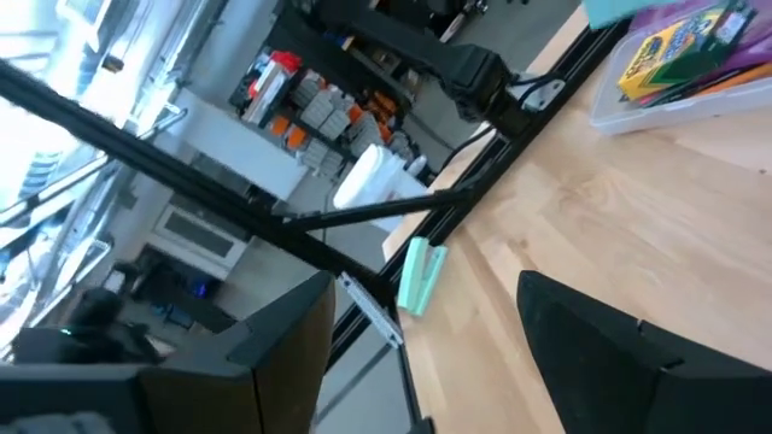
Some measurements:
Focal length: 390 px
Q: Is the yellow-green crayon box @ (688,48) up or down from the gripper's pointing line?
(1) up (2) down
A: 1
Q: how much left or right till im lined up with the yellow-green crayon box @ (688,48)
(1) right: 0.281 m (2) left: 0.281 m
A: 1
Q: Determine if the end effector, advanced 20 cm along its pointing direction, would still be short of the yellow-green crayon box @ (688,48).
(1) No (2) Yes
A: 2
